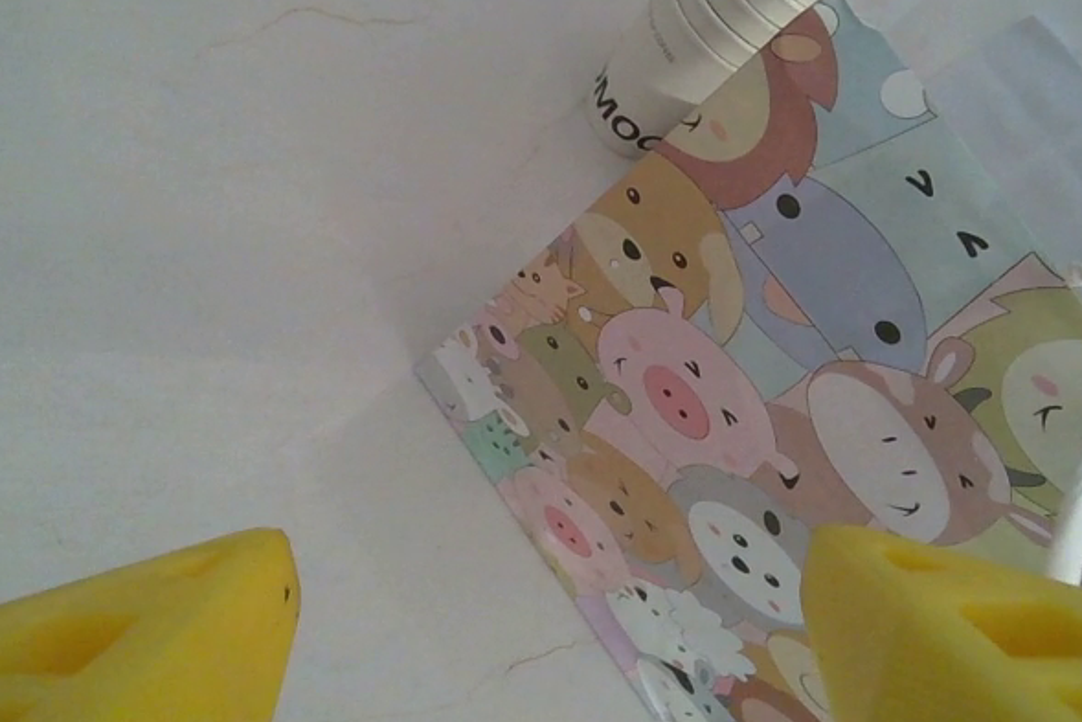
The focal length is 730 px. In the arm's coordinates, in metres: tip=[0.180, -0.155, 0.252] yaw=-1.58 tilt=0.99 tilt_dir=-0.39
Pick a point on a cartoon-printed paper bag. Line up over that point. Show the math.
Cartoon-printed paper bag: pixel (757, 463)
Spot straight below the gripper: (257, 610)
Error right in the image ≈ 0.110 m
Error up in the image ≈ 0.036 m
Image right, in the arm's axes = (cos(yaw), sin(yaw)) = (cos(-1.58), sin(-1.58)) = (-0.009, -1.000)
Image up, in the arm's axes = (-sin(yaw), cos(yaw)) = (1.000, -0.009)
Move = error right · image right + error up · image up = 0.110 · (-0.009, -1.000) + 0.036 · (1.000, -0.009) = (0.035, -0.110) m
Target = tip + move = (0.180, -0.155) + (0.035, -0.110) = (0.215, -0.265) m
Length of the move = √(0.035² + (-0.110)²) = 0.115 m
Already lined up (within 0.02 m)? 0.115 ≥ 0.02, so no
